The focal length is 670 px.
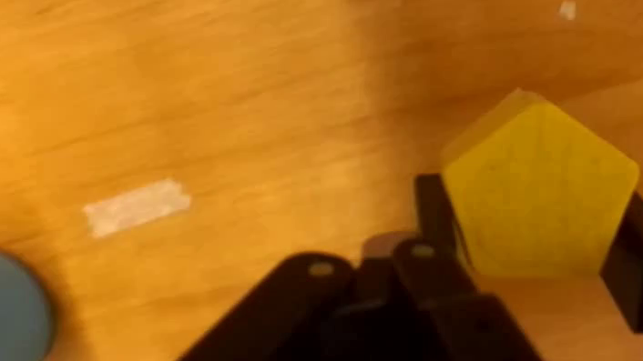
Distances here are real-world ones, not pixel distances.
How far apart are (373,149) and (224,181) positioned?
0.183ft

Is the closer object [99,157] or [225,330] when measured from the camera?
[225,330]

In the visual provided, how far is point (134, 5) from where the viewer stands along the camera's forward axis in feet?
0.804

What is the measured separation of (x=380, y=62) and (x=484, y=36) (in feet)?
0.119

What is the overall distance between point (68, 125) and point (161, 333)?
0.277 ft

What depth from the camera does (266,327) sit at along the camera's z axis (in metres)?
0.104

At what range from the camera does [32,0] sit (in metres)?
0.254

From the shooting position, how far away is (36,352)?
10.23 inches

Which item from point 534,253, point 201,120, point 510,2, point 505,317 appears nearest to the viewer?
point 505,317

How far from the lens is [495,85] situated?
8.57 inches

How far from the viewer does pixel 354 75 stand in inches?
9.03

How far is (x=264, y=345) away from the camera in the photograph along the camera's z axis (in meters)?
0.100

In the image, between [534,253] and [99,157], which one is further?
[99,157]

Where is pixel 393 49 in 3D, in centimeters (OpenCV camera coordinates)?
(2.5, -4.5, 22.5)

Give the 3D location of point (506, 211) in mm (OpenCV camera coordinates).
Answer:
(40, 7, 140)

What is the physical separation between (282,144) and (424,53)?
59 mm

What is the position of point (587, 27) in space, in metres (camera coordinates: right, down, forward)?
(0.087, -0.050, 0.208)

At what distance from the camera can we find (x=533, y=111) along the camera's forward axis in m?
0.137

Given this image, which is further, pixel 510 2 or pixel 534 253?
pixel 510 2

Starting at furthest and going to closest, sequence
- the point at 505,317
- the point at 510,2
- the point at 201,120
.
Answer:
the point at 201,120 > the point at 510,2 > the point at 505,317

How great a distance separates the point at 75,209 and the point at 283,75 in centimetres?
9.5

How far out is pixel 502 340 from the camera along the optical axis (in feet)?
0.299

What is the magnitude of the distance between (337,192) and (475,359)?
0.152 m
